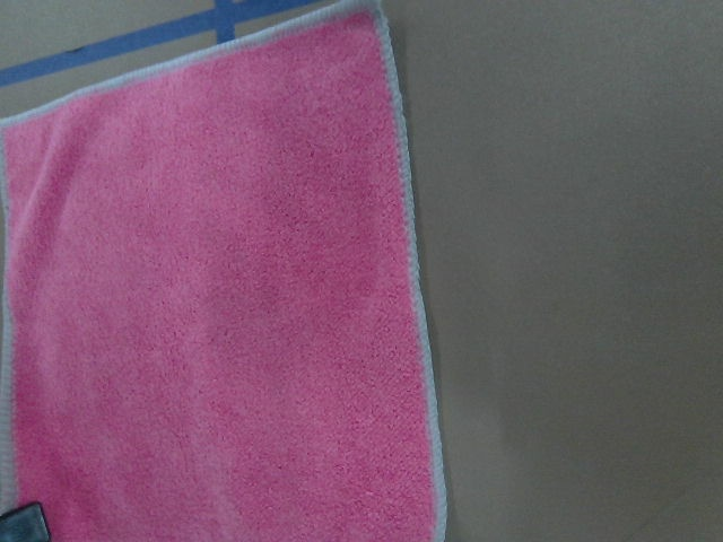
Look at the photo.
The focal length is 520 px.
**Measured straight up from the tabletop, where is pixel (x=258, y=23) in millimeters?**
0

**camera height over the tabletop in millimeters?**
214

